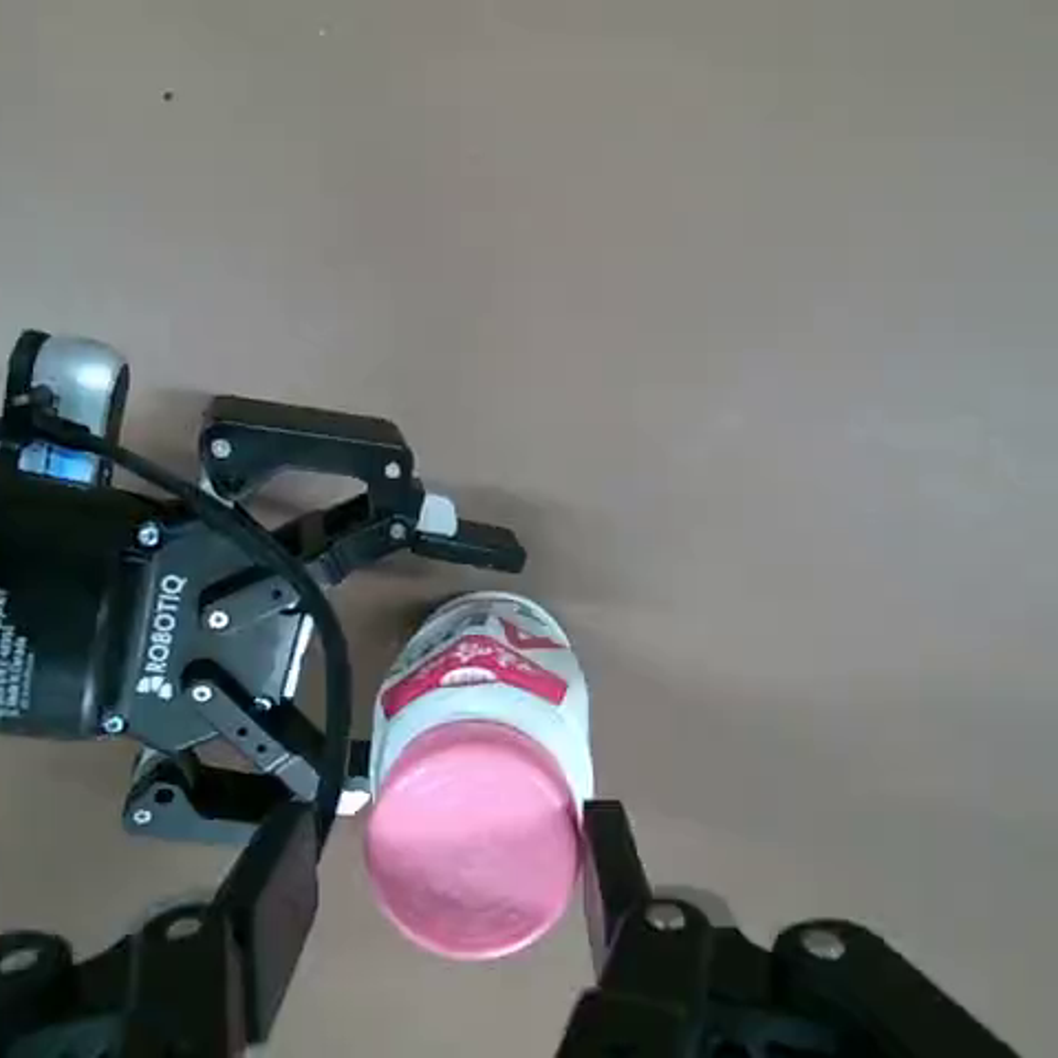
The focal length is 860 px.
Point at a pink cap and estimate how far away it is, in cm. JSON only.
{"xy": [474, 821], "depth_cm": 14.5}
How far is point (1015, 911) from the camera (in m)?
0.35
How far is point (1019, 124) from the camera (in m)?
0.35
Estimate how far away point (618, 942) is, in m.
0.10
